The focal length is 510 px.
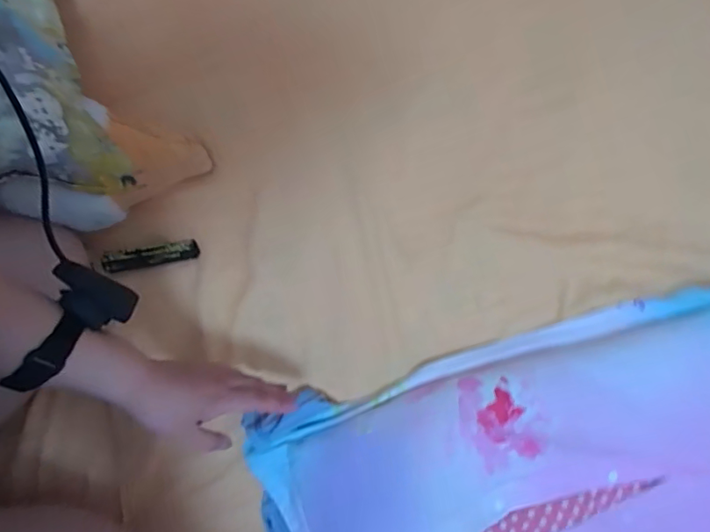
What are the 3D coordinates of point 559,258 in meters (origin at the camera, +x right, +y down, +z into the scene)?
(0.270, -0.010, 0.666)

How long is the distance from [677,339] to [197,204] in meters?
0.63

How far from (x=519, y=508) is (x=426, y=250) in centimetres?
31.9

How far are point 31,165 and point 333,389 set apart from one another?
40.3 cm

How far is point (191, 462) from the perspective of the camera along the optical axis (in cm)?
61.6

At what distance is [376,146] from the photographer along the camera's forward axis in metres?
0.69

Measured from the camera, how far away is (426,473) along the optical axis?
1.869ft

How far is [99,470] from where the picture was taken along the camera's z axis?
1.992 ft

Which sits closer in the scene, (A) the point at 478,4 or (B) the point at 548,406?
(B) the point at 548,406

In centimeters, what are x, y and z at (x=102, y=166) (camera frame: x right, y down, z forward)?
(-26.9, -10.6, 54.9)

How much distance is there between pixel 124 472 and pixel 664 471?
2.059ft

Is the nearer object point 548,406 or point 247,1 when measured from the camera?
point 548,406

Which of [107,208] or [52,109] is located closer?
[52,109]

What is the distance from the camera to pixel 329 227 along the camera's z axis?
67.3 centimetres

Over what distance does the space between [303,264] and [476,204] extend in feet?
0.80

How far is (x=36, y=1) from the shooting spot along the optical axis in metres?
0.56

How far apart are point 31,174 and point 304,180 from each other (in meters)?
0.30

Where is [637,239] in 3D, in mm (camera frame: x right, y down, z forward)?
(373, -35, 663)

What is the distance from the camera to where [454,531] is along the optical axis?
53.6cm

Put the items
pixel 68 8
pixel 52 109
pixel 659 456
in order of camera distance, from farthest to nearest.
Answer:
1. pixel 68 8
2. pixel 659 456
3. pixel 52 109

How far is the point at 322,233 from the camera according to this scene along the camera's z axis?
67.1cm

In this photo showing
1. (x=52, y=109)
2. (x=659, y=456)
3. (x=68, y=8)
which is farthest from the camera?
(x=68, y=8)

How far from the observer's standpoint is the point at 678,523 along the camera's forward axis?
0.61m
